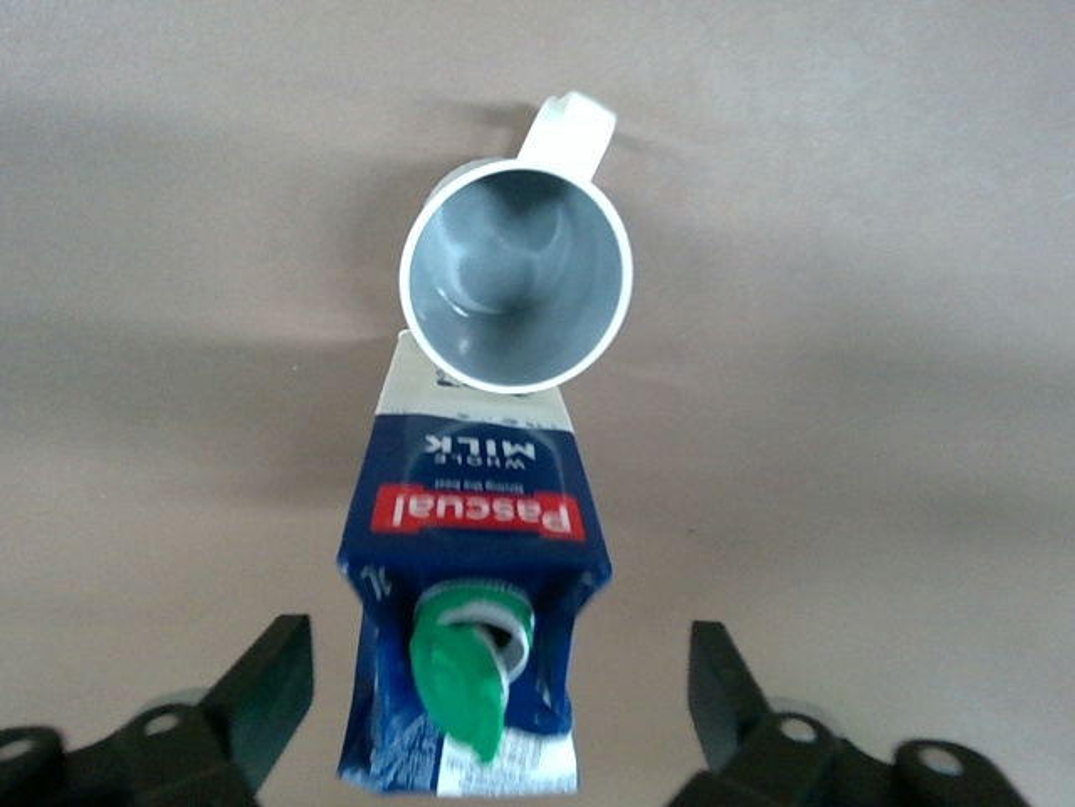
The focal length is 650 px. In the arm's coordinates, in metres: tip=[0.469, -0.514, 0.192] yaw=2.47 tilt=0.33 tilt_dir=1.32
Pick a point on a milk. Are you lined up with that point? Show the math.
Milk: at (469, 590)
Going straight down, the gripper lands at: (501, 657)
Error right in the image ≈ -0.006 m
Error up in the image ≈ 0.022 m
Image right, in the arm's axes = (cos(yaw), sin(yaw)) = (cos(2.47), sin(2.47)) = (-0.783, 0.622)
Image up, in the arm's axes = (-sin(yaw), cos(yaw)) = (-0.622, -0.783)
Move = error right · image right + error up · image up = -0.006 · (-0.783, 0.622) + 0.022 · (-0.622, -0.783) = (-0.009, -0.021) m
Goal = tip + move = (0.469, -0.514) + (-0.009, -0.021) = (0.460, -0.535) m
Length of the move = √((-0.009)² + (-0.021)²) = 0.023 m
Lined up (within 0.02 m)? 0.023 ≥ 0.02, so no
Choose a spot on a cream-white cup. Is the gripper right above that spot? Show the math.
Cream-white cup: at (516, 273)
Going straight down, the gripper lands at: (501, 657)
Error right in the image ≈ 0.027 m
Error up in the image ≈ 0.061 m
Image right, in the arm's axes = (cos(yaw), sin(yaw)) = (cos(2.47), sin(2.47)) = (-0.783, 0.622)
Image up, in the arm's axes = (-sin(yaw), cos(yaw)) = (-0.622, -0.783)
Move = error right · image right + error up · image up = 0.027 · (-0.783, 0.622) + 0.061 · (-0.622, -0.783) = (-0.059, -0.031) m
Goal = tip + move = (0.469, -0.514) + (-0.059, -0.031) = (0.410, -0.545) m
Length of the move = √((-0.059)² + (-0.031)²) = 0.067 m
Lined up (within 0.02 m)? 0.067 ≥ 0.02, so no
